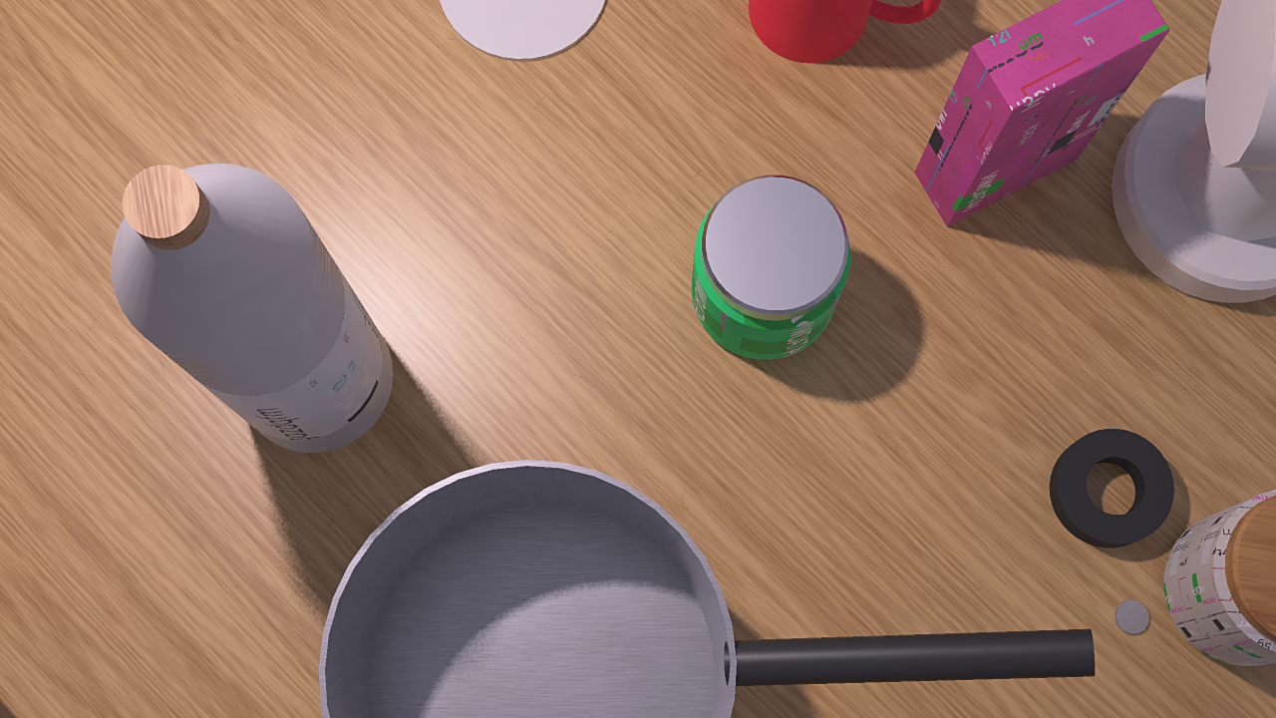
Less than 69 cm from the camera: is that where the coin at pixel (x=1131, y=616) is? True or false?
Answer: false
Compute the depth difference, the jar at pixel (x=770, y=266) minus the bottle at pixel (x=249, y=303).
Answer: roughly 16.6 cm
what's the real distance the bottle at pixel (x=249, y=303) to the coin at pixel (x=1131, y=616)
Answer: roughly 51.0 cm
